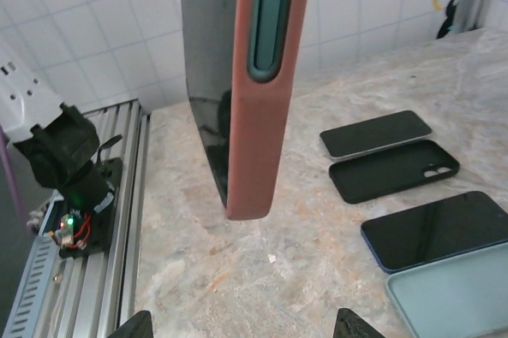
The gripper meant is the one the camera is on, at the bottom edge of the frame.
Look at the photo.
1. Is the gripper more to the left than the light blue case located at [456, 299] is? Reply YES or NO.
YES
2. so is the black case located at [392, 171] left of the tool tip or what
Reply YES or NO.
NO
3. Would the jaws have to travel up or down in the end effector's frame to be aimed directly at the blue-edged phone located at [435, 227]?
Down
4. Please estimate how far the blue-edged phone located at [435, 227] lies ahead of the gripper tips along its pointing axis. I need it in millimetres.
Approximately 246 millimetres
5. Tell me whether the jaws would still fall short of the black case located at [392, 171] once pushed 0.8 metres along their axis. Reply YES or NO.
NO
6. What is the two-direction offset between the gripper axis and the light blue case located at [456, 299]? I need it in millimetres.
Right 201 millimetres, down 142 millimetres
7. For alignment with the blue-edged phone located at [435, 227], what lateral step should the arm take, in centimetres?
Right 20.9 centimetres
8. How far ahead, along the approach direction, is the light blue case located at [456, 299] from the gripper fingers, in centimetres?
Approximately 17.3 centimetres
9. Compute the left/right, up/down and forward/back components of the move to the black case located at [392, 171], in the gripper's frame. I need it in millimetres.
Right 195 millimetres, down 76 millimetres, forward 340 millimetres
